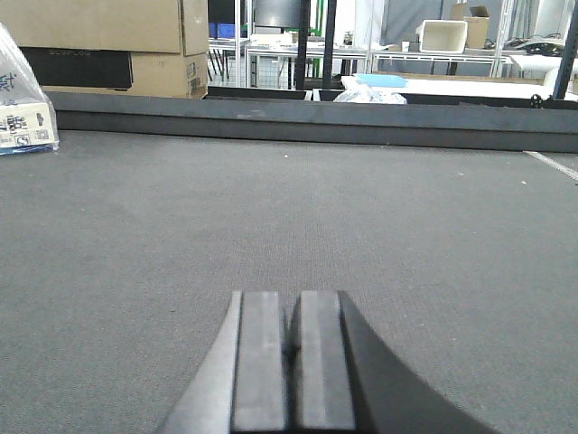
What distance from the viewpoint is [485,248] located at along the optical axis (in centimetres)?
50.0

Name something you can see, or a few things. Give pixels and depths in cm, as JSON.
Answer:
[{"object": "raised black ledge", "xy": [316, 117], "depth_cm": 88.7}, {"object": "felt", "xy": [407, 227], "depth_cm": 54.8}]

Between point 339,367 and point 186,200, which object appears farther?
point 186,200

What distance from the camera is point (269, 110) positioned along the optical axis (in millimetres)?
889

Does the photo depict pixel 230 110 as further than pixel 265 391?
Yes

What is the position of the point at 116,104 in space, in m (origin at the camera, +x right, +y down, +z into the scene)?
(-0.340, -0.197, 0.898)

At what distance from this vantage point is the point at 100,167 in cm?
72.0

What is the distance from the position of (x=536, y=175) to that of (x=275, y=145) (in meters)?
0.46

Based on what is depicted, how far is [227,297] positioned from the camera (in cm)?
40.1

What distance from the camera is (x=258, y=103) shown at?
924 mm

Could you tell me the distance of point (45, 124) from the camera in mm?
770

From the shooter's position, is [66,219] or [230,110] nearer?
[66,219]

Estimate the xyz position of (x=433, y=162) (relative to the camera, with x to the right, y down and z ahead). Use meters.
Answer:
(0.262, -0.072, 0.800)

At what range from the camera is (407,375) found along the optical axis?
0.270 ft

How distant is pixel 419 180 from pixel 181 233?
389 millimetres

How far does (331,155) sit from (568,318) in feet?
1.65

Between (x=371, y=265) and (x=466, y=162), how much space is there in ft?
1.44

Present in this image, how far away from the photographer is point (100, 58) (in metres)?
0.90
